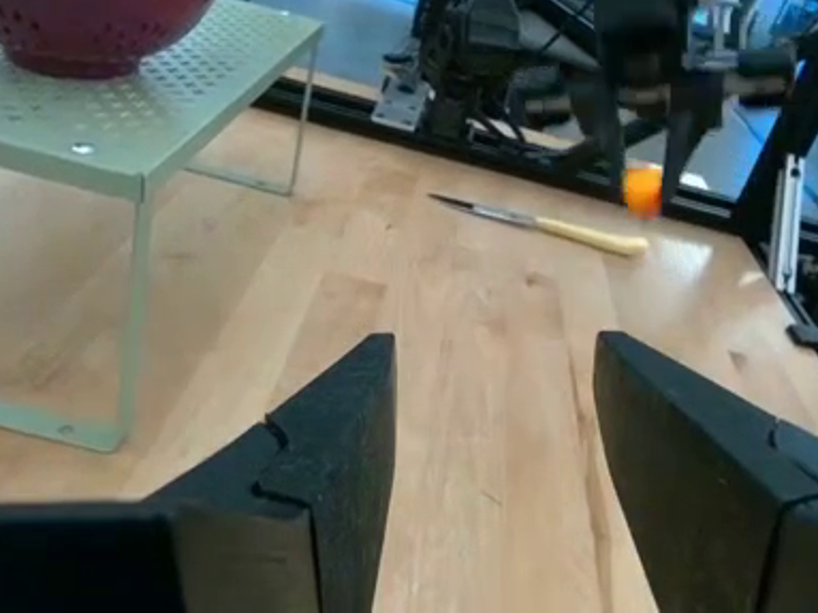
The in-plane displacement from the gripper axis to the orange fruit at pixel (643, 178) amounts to 0.126 metres right and 0.061 metres down.
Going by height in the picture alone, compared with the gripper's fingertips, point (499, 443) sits lower.
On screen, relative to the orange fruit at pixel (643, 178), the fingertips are lower.
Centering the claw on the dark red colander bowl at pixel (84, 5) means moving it 0.155 metres left and 0.048 metres up.
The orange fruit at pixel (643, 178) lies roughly 0.359 metres from the fingertips.
